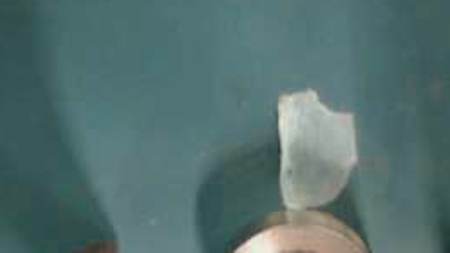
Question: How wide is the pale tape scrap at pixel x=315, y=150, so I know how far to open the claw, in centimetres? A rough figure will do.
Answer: 1 cm

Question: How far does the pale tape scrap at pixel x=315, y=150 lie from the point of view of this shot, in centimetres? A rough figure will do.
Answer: 15 cm

